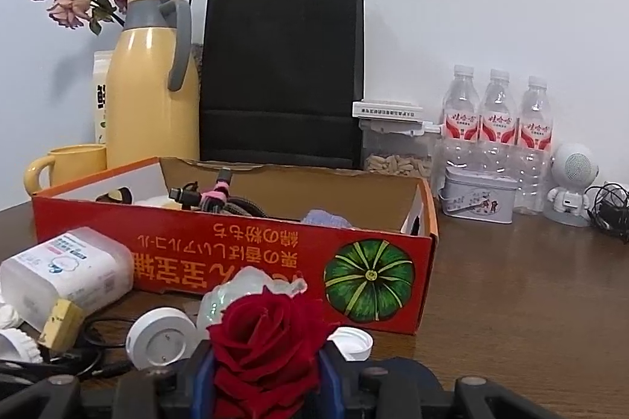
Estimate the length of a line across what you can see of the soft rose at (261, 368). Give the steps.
True size ≈ 3.3 cm
Edges: (210, 342), (310, 393)
Size in the image = √((310 − 210)² + (393 − 342)²) = 112 px
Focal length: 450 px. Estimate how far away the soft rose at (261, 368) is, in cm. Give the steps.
Depth = focal length × true size / size in the image = 450 × 3.3 / 112 = 13.3 cm
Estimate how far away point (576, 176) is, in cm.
57.6
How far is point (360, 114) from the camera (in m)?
0.58
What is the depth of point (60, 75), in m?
0.90
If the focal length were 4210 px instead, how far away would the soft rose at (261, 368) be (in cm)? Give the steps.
Depth = focal length × true size / size in the image = 4210 × 3.3 / 112 = 124.0 cm
